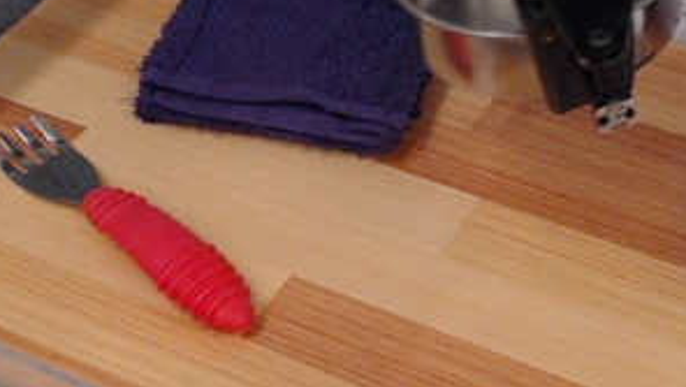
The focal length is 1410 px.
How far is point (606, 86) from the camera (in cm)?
35.9
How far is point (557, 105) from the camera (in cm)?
41.3
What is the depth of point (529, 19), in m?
0.378
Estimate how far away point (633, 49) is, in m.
0.394
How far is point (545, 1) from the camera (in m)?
0.360
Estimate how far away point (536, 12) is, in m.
0.377
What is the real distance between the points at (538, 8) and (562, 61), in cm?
1.9
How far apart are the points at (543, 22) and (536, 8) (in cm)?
0.5
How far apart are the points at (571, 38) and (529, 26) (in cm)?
3.0
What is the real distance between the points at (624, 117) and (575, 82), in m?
0.048
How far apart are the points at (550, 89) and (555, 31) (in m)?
0.028
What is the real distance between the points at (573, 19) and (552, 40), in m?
0.028
